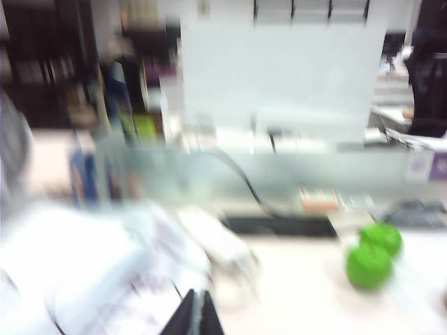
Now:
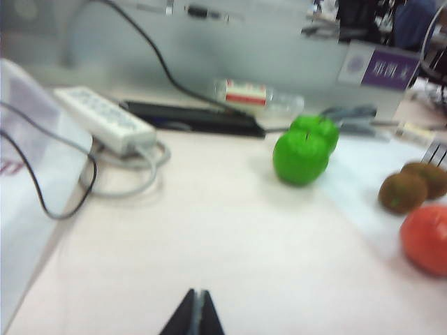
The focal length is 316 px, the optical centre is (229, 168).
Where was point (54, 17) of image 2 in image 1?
[175, 161]
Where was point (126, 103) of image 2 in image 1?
[227, 219]
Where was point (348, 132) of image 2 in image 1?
[416, 227]
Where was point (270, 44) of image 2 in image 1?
[335, 158]
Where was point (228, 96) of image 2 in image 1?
[304, 206]
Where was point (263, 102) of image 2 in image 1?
[335, 206]
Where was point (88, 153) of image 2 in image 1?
[207, 274]
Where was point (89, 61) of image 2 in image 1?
[198, 186]
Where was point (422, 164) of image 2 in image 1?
out of view
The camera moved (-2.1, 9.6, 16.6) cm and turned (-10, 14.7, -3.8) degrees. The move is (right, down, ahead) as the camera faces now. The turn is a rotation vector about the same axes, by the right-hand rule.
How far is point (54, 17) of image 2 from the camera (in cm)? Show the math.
In image 1: (175, 161)
Lens distortion: small
With the camera's turn undone = (175, 161) rotated by (10, -14.7, 3.8) degrees = (86, 95)
Shift in y = 95 - 17 = 78 px
Pixels from centre = 95 - 168 = -73 px
Depth = (focal length × move down - pixels from centre × move ahead) / shift = (316 × 9.6 - (-73) × 16.6) / 78 = (3033.6 - (-1211.8)) / 78 = 4245.4 / 78 = 54.4 cm
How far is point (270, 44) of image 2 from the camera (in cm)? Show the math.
In image 1: (335, 158)
Lens distortion: small
With the camera's turn undone = (335, 158) rotated by (10, -14.7, 3.8) degrees = (253, 108)
Shift in y = 108 - 44 = 64 px
Pixels from centre = 108 - 168 = -60 px
Depth = (focal length × move down - pixels from centre × move ahead) / shift = (316 × 9.6 - (-60) × 16.6) / 64 = (3033.6 - (-996)) / 64 = 4029.6 / 64 = 63.0 cm
